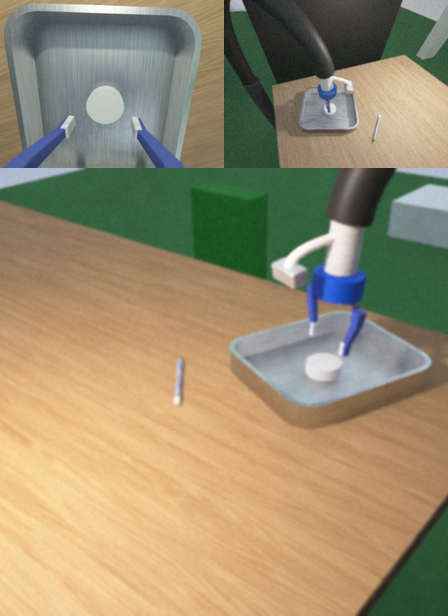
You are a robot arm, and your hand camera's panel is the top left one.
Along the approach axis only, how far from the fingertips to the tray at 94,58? About 5.8 cm
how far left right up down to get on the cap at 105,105 0.0 cm to the right, then 0.5 cm up
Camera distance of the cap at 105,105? About 16.1 cm
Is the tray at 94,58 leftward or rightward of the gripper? Left
